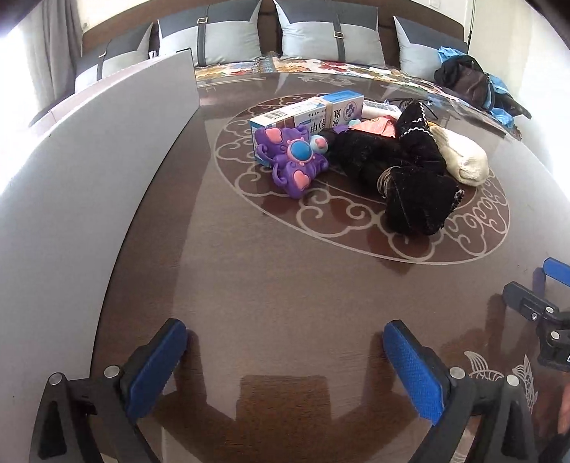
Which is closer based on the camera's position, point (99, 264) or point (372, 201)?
point (99, 264)

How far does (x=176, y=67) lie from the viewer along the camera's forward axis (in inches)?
8.33

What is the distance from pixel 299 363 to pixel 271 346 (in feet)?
0.053

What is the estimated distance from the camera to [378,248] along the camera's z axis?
14.4cm

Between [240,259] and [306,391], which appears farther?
[240,259]

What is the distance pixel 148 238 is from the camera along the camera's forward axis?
5.86 inches

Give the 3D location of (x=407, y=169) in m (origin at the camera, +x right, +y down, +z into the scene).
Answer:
(0.081, -0.043, 0.138)

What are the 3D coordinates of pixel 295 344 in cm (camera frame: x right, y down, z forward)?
(0.5, 5.5, 10.6)

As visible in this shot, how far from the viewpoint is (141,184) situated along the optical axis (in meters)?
0.172

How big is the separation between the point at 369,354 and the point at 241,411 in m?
0.069

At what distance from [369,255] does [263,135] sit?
0.352 ft

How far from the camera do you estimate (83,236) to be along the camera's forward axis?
0.101m

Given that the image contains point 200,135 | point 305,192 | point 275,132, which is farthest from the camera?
point 200,135

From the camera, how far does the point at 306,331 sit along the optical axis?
4.35 inches

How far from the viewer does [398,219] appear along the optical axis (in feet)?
0.463

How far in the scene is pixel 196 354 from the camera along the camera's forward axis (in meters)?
0.101

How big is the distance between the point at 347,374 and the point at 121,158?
0.201 meters

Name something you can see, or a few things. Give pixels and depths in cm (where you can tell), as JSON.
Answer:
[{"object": "blue-and-white medicine box", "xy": [307, 115], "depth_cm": 18.5}, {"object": "purple toy", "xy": [292, 157], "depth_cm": 16.0}, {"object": "big white-walled cardboard box", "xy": [78, 172]}, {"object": "round brown table", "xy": [288, 279], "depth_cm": 13.0}]
